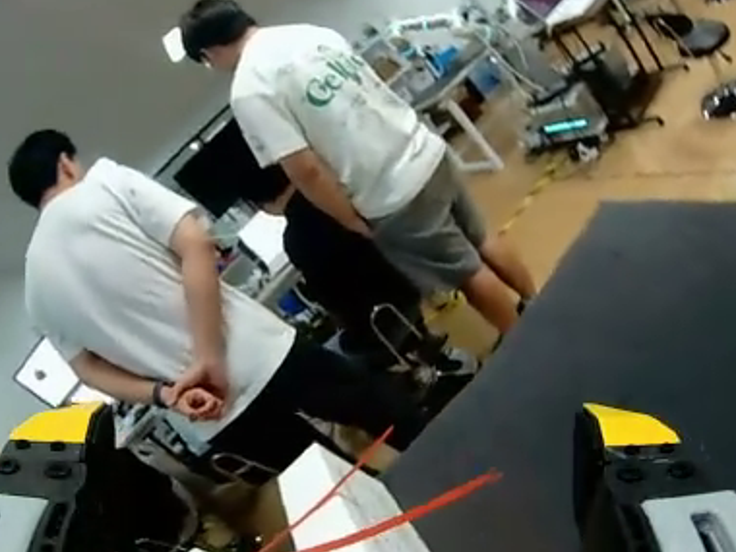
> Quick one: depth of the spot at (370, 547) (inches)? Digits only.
10.1
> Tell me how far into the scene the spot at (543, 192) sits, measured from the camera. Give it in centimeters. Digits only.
217.6
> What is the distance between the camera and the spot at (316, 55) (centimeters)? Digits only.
93.1
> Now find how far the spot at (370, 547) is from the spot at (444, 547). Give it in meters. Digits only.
0.103
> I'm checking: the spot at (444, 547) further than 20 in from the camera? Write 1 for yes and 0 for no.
0
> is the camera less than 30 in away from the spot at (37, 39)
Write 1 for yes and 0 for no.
0
